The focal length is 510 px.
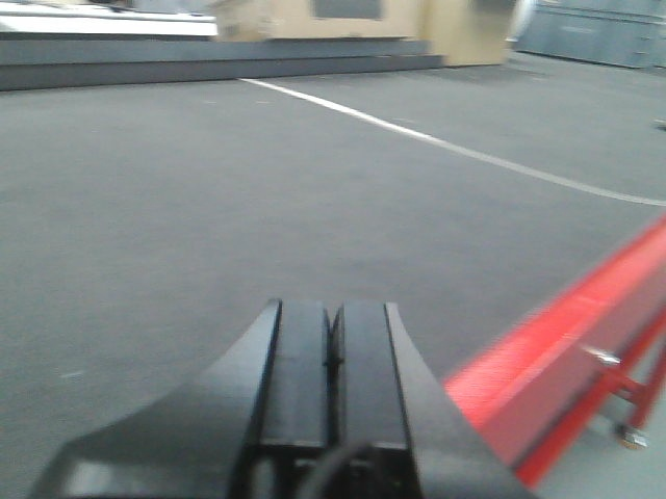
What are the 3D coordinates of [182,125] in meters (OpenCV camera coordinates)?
(-0.206, -0.148, 0.778)

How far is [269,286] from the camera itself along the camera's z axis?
402 millimetres

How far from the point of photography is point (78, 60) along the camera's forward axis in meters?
0.91

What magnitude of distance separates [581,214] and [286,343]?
57.3cm

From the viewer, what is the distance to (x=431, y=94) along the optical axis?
1130mm

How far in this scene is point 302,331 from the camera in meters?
0.10

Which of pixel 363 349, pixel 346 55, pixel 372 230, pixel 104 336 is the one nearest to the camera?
pixel 363 349

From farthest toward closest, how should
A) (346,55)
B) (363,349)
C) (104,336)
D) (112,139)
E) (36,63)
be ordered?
(346,55), (36,63), (112,139), (104,336), (363,349)

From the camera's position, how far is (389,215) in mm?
545

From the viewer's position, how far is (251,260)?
0.43 metres

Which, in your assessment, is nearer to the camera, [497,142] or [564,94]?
[497,142]

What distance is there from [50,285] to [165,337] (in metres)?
0.11

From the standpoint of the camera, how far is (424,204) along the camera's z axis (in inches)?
22.87

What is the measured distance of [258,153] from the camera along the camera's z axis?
2.279 feet

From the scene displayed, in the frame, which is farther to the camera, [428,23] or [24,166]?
[428,23]

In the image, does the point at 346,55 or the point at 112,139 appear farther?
the point at 346,55

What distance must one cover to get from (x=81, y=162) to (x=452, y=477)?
63.4 centimetres

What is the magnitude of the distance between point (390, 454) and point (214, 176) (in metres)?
0.54

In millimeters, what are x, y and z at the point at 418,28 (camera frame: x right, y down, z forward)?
(267, -524, 1392)

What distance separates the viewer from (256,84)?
1062 millimetres

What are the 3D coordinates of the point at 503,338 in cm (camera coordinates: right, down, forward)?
(12.7, 8.0, 35.6)

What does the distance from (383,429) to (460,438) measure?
0.042 feet

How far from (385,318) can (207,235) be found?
1.219 feet
